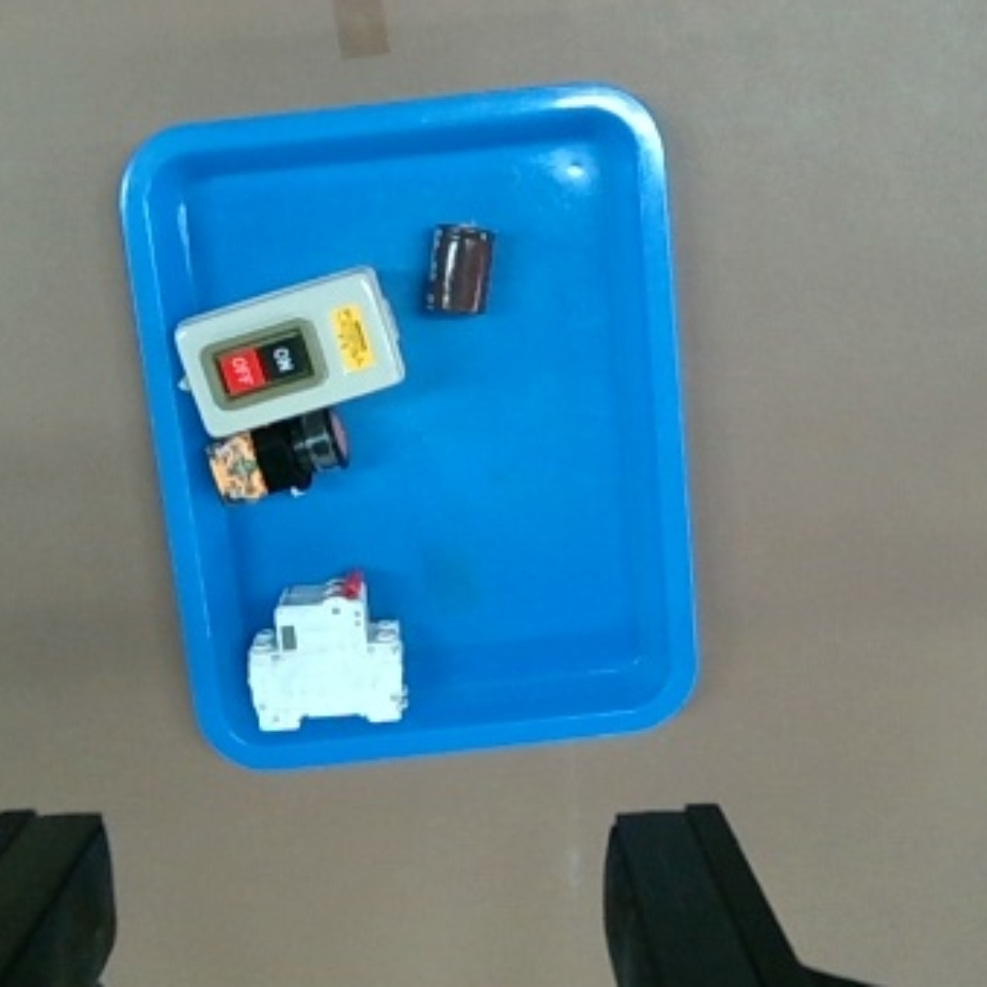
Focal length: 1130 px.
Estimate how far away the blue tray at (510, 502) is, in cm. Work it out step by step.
Real size ~ 32.8 cm
Edges: (384, 107), (452, 749)
Size in pixels = sqrt((452 - 384)**2 + (749 - 107)**2) = 646 px
Depth = focal length * real size / size in pixels = 1130 * 32.8 / 646 = 57.4 cm
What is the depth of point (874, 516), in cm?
60.8
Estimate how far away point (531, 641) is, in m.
0.62
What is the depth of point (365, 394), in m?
0.59
